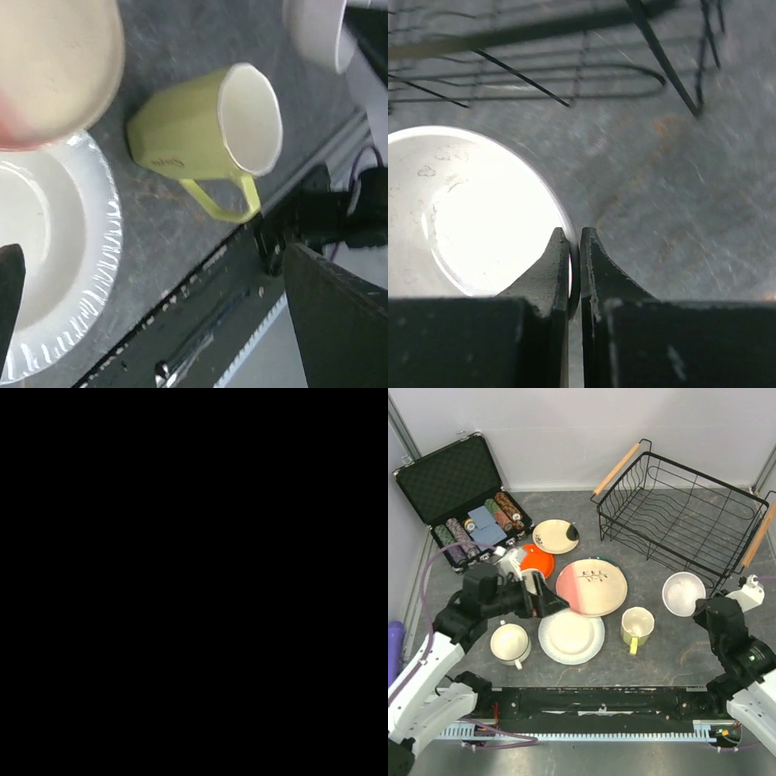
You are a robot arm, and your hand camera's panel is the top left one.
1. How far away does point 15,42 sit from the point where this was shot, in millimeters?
275 millimeters
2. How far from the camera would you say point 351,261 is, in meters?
0.733 meters
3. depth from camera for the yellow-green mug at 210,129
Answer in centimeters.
31.2 centimeters
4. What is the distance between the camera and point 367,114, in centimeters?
81.4 centimeters
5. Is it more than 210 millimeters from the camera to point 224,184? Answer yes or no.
Yes
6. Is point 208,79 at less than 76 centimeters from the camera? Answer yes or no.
Yes
